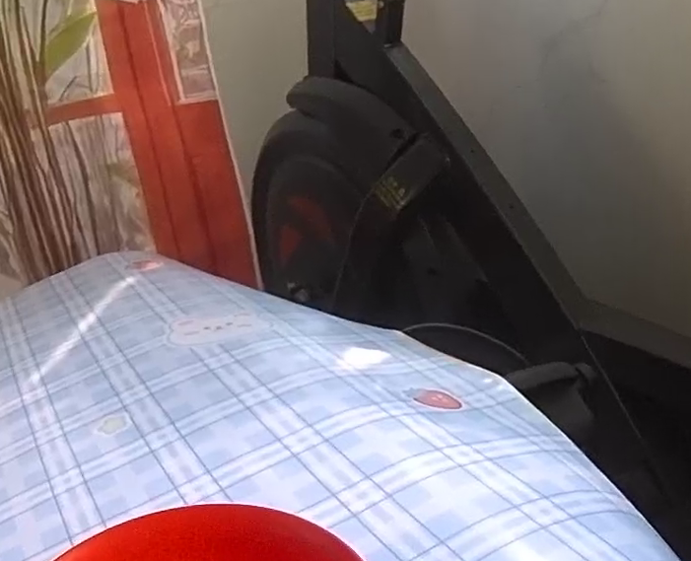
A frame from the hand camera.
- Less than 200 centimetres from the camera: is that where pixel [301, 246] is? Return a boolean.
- True
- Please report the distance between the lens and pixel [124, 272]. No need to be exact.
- About 58 centimetres.
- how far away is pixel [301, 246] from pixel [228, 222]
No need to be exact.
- About 16 centimetres.
